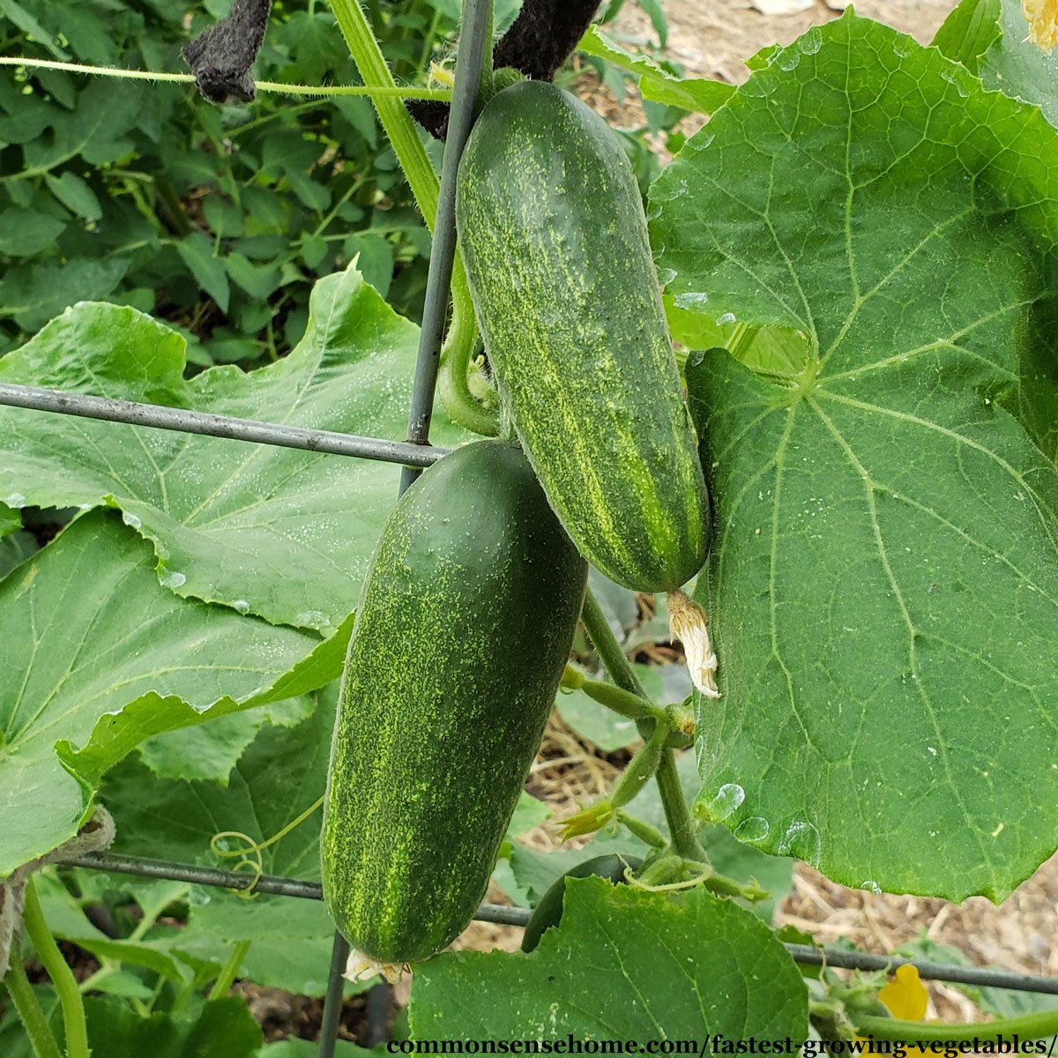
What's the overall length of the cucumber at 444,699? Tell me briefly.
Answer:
Probably 12.0 cm.
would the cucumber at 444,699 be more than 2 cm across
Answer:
Yes.
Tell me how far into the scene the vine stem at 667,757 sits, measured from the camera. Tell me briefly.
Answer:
It's about 46.5 cm away.
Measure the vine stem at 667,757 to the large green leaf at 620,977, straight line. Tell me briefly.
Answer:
My estimate is 6.4 cm.
